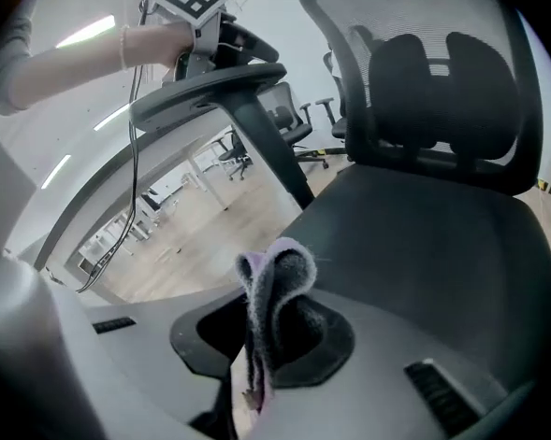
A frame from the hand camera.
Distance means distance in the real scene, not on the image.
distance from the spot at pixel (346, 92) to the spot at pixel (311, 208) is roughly 29.1 centimetres
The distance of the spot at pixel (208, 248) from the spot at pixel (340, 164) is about 156.1 centimetres.
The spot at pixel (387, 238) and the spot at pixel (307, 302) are 18.3 centimetres apart.
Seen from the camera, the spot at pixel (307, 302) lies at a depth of 7.3 centimetres.
